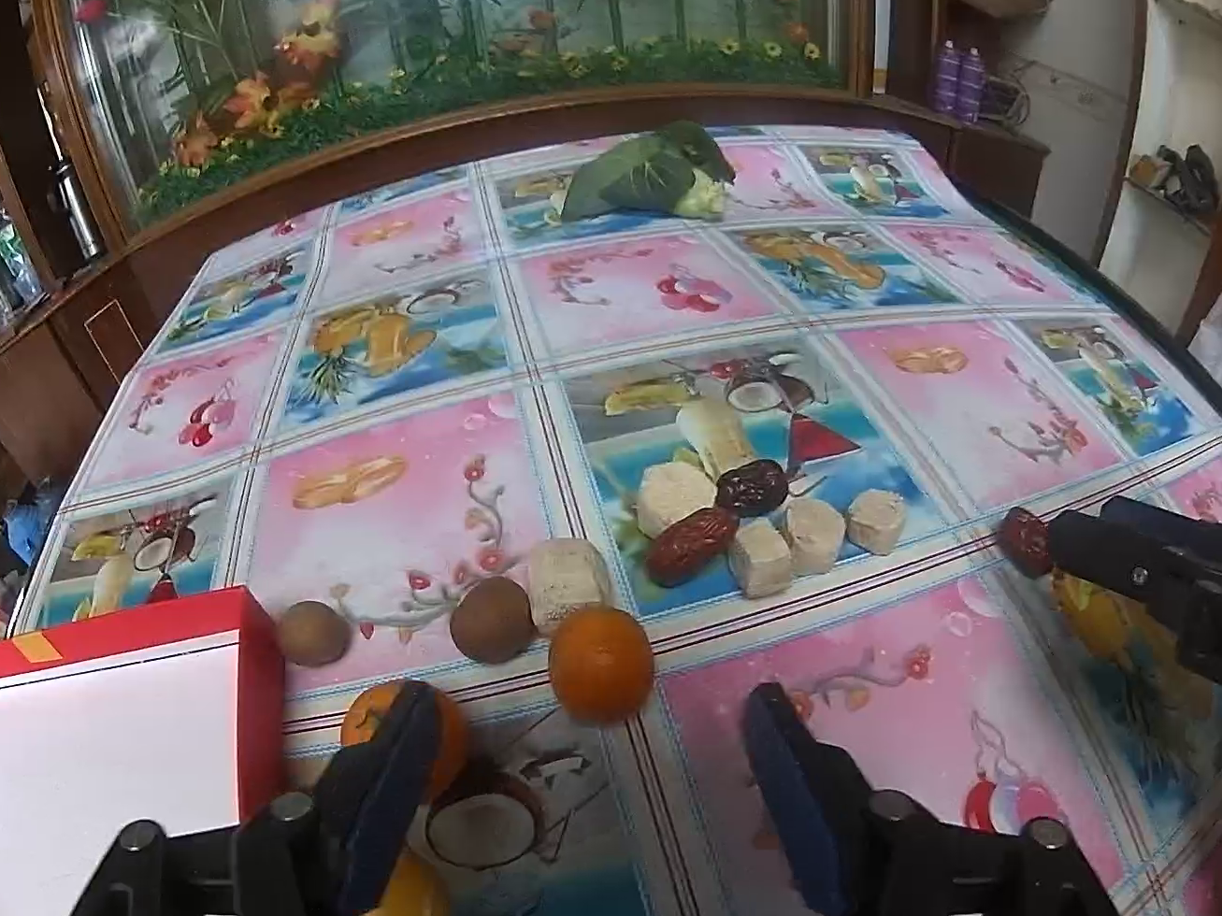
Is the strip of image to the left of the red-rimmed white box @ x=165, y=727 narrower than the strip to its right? yes
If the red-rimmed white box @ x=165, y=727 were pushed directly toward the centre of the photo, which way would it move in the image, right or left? right
